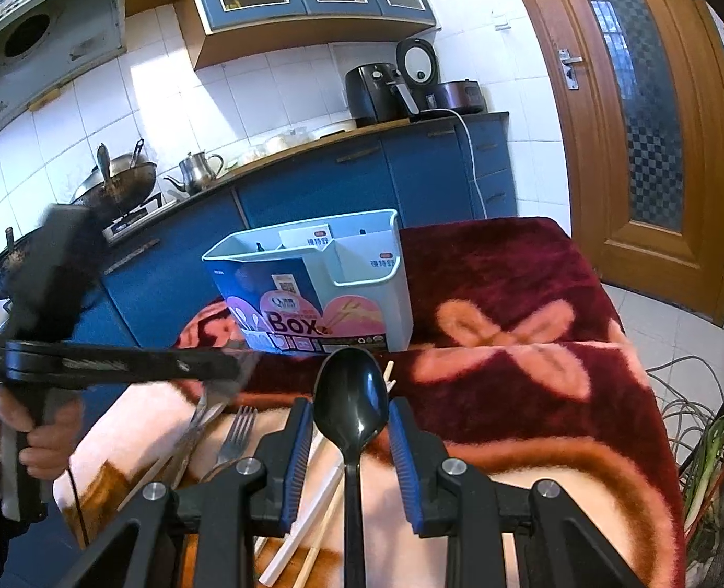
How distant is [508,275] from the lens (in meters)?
0.333

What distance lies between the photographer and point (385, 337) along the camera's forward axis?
0.916ft

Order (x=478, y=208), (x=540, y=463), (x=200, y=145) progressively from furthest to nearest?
(x=478, y=208) → (x=200, y=145) → (x=540, y=463)

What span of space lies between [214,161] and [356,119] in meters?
0.561

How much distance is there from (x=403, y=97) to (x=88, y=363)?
1.242 metres

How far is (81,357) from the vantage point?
10.3cm

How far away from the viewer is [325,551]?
0.431 feet

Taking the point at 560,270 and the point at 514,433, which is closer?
the point at 514,433

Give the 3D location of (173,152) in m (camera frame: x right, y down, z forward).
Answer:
(-0.691, -0.552, 0.966)

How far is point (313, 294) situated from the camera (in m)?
0.259

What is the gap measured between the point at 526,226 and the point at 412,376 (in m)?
0.335

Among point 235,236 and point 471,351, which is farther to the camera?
point 235,236

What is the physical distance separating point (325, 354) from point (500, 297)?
184 millimetres

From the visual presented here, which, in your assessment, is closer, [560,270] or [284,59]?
[560,270]

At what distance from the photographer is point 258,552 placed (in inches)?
5.25

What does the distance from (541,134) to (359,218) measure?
1328 mm

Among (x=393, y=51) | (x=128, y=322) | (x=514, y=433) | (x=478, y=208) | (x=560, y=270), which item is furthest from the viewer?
(x=393, y=51)

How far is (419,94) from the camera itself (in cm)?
119.6

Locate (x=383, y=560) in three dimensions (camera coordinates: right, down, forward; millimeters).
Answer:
(13, 134, 121)

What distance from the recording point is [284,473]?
2.85 inches

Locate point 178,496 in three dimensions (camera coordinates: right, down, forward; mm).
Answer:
(-48, 53, 62)

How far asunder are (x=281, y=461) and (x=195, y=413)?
242mm

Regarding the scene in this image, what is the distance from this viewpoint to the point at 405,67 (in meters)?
1.212
